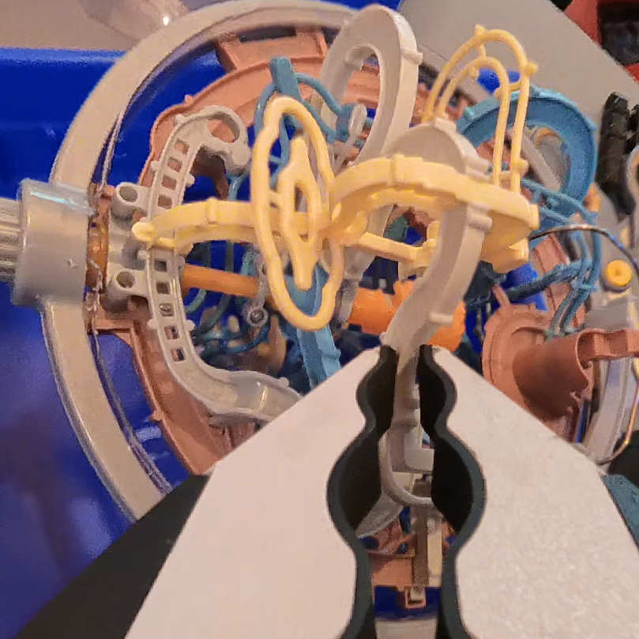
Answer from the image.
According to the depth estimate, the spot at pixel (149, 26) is 37 cm from the camera.
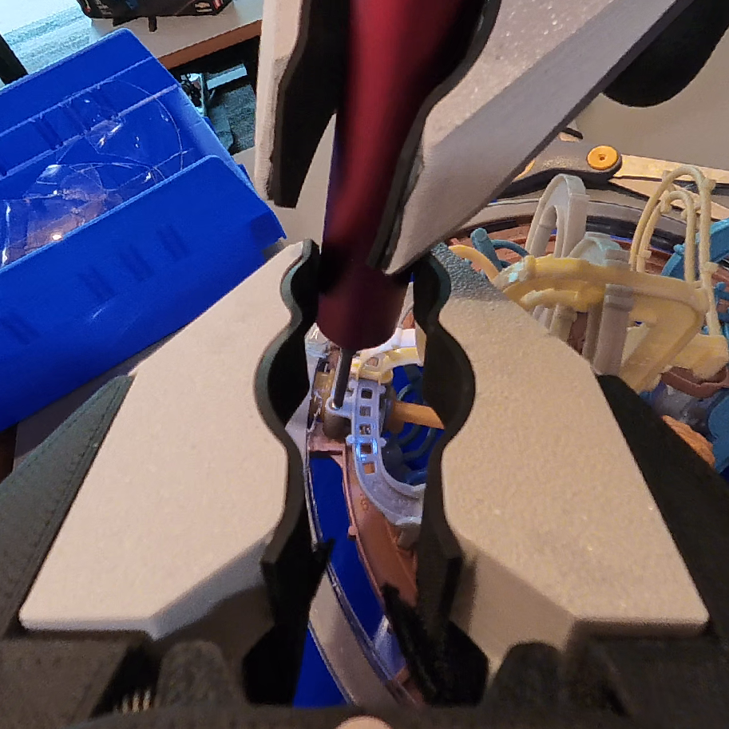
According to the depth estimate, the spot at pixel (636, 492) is 8 cm from the camera.
